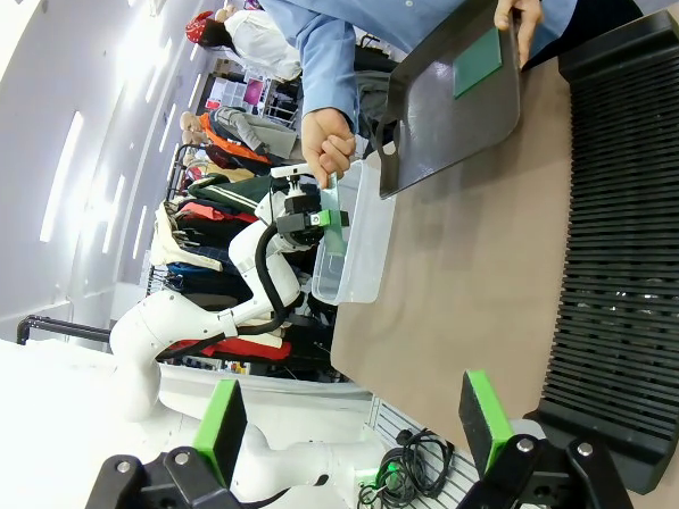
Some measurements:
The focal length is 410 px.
Q1. In this image, which is closer: the surface at (520, 473) or the surface at (338, 424)?
A1. the surface at (520, 473)

Q2. I want to know how far the surface at (218, 60) is from the camera.
A2. 7271 mm

Q3. The surface at (612, 182) from the surface at (383, 305), distance?
A3. 570 mm

Q4. Guess how far the surface at (383, 305) is from the lens.
A4. 873 mm

Q5. Please tell me the depth of the surface at (626, 152) as seen from the camera.
A5. 359 mm

Q6. Any idea how far the surface at (338, 424) is from the surface at (197, 406)?
A6. 733 mm

Q7. Is the surface at (197, 406) in front of the surface at (612, 182), as seen from the camera?
A7. no

Q8. I want to know how far the surface at (218, 60) is from the surface at (626, 152).
A8. 8307 mm

